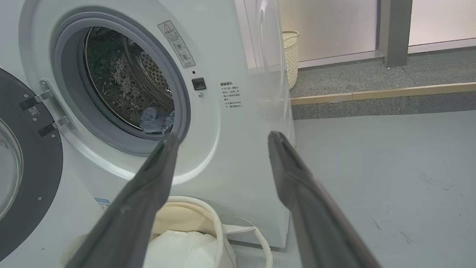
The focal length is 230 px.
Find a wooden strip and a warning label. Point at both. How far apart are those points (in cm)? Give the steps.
Wooden strip: pixel (423, 91), depth ≈ 88.3 cm
Warning label: pixel (167, 27), depth ≈ 38.2 cm
Difference in the image plane ≈ 89.6 cm
Depth difference = 88.3 - 38.2 = 50.1 cm
Distance = √(difference in the image plane² + depth difference²) = √(89.6² + 50.1²) = 102.7 cm
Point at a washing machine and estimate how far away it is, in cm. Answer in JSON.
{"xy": [130, 24], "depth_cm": 39.9}
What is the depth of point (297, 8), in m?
1.193
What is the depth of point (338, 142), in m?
0.909
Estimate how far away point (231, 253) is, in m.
0.515
